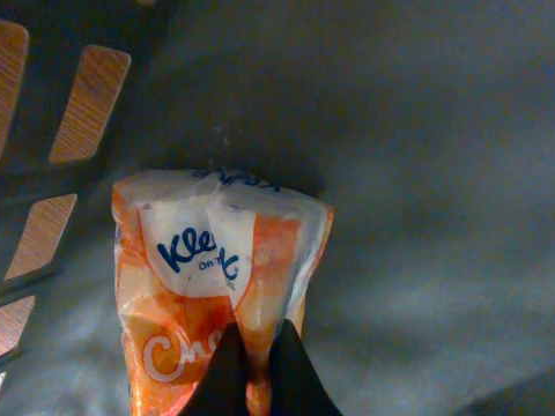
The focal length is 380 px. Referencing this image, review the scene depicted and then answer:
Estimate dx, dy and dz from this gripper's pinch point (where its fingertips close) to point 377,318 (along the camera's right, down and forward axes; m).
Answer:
(0.030, -0.005, 0.004)

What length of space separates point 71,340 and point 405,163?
0.400 feet

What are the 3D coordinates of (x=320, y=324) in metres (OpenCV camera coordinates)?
(0.012, 0.032, 0.104)

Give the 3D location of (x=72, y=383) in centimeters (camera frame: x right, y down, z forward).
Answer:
(-7.8, 6.6, 13.8)

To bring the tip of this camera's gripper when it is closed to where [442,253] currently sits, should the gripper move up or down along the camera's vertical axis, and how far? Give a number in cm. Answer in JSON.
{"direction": "up", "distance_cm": 2.3}

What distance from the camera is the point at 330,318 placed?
102 mm

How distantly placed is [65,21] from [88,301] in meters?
0.087

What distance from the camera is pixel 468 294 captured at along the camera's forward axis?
0.298 ft

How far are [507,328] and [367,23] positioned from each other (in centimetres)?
7.8

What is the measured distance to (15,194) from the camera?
7.9 centimetres

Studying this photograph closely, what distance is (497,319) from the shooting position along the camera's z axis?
9.0 centimetres

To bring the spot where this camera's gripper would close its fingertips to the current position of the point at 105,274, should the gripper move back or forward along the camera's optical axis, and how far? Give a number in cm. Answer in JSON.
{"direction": "forward", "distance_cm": 2.0}

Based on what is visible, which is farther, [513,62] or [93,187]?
[93,187]

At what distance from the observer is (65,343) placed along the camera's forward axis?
0.417 ft

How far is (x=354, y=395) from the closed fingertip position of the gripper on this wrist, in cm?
3.5

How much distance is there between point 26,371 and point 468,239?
0.487 feet

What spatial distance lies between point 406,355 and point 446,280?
2.4cm

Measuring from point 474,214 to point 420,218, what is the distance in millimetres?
12

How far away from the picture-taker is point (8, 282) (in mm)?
95

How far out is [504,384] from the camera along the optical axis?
3.69 inches

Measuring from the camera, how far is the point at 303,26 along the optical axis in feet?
0.279

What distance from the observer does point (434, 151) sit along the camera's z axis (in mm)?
85

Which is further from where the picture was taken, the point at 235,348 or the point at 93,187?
the point at 93,187

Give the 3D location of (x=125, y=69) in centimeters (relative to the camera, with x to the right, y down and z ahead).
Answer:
(-3.5, -3.2, 8.5)

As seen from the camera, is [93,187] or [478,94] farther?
[93,187]
